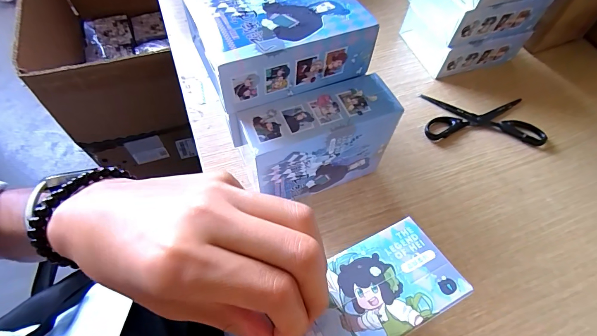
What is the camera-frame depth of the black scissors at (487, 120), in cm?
44.5
